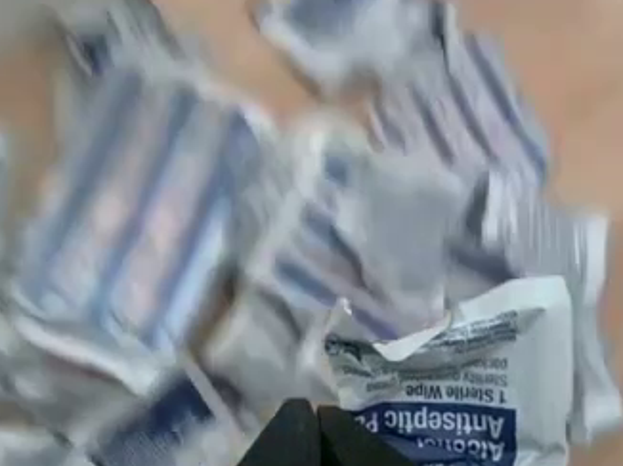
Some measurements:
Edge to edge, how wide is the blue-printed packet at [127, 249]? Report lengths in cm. Approx. 5.9 centimeters
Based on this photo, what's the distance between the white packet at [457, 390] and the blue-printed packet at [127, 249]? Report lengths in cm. Approx. 11.6 centimeters
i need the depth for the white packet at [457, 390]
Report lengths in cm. Approx. 20.5 centimeters
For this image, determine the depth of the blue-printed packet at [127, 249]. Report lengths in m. Approx. 0.180 meters
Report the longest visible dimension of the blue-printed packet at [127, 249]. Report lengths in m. Approx. 0.098 meters
